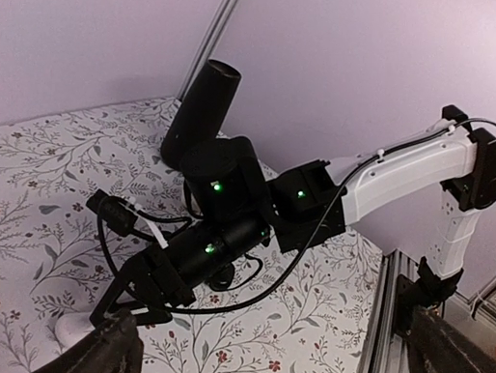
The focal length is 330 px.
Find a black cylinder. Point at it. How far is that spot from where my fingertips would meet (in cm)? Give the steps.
Where the fingertips would meet: pixel (275, 331), depth ≈ 9.4 cm
Black cylinder: pixel (206, 101), depth ≈ 56.2 cm
Forward = object depth - fingertip depth = 56.2 - 9.4 = 46.8 cm
Right of the fingertips ≈ -11.8 cm
Down from the fingertips ≈ -16.1 cm
Straight-line distance = √(forward² + right² + down²) = √(46.8² + (-11.8)² + (-16.1)²) = 50.9 cm
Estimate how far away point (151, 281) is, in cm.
25.9
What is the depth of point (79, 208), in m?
0.417
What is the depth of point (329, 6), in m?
0.725
